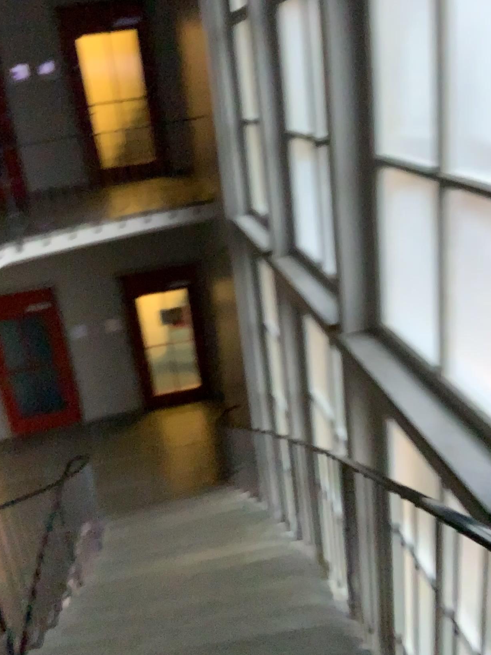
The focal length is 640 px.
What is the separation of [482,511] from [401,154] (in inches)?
64.3

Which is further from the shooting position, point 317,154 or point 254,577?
point 317,154

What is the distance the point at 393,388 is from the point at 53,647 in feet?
6.99

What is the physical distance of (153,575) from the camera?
14.5 ft

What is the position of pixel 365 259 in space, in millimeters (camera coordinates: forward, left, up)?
(3187, -595, 335)

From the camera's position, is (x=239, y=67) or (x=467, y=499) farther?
(x=239, y=67)

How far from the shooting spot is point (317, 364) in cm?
377

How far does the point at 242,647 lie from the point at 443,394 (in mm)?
1458

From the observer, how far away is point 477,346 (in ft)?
7.66

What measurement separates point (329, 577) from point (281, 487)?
59.7 inches

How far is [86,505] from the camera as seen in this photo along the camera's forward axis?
477 cm

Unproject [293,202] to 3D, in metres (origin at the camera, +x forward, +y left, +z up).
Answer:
(4.76, -0.36, 0.93)

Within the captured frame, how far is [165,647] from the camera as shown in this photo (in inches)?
122

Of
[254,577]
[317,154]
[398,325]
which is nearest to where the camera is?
[398,325]

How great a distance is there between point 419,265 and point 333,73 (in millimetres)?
1037

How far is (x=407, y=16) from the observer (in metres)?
2.77

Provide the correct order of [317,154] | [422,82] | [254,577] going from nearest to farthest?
[422,82]
[254,577]
[317,154]

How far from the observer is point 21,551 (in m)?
3.10

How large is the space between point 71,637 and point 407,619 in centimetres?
181

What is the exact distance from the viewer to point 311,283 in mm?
3944

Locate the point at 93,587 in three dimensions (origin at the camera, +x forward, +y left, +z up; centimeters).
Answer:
(439, 103, -176)

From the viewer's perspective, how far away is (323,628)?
10.1ft

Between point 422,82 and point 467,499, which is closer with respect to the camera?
point 467,499
